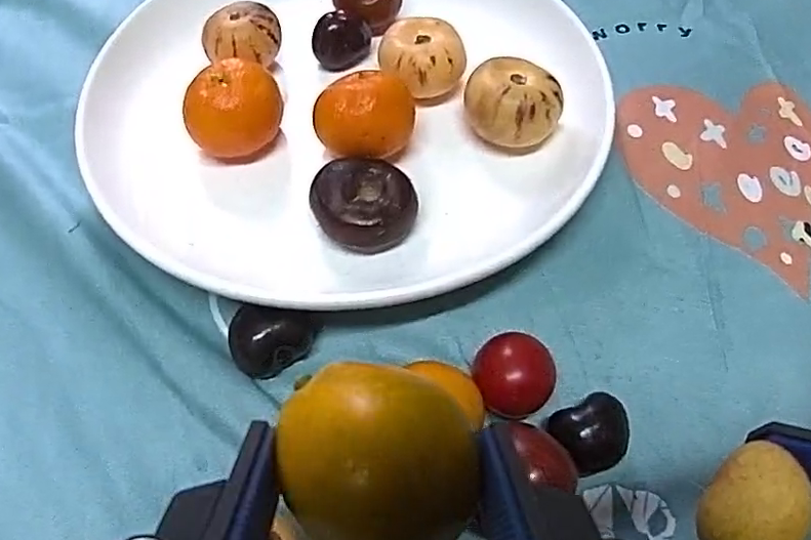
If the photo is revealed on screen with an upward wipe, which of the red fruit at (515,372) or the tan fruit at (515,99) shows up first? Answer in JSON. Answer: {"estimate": "the red fruit"}
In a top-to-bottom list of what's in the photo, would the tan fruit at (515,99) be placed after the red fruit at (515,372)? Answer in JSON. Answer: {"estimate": "no"}
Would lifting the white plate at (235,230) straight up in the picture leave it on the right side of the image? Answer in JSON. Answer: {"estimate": "no"}
